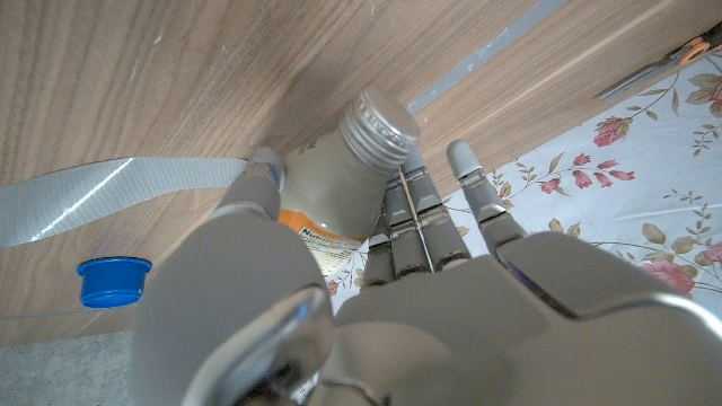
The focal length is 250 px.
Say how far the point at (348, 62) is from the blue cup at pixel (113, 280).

It's about 40.8 centimetres.

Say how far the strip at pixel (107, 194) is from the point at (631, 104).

It's about 65.3 centimetres.

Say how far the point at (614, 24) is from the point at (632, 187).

It's about 21.4 centimetres.

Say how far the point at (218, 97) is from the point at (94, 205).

It's about 14.9 centimetres.

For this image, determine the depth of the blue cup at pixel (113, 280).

Roughly 34.4 centimetres.

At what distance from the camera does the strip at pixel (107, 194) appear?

It's 22.5 centimetres away.

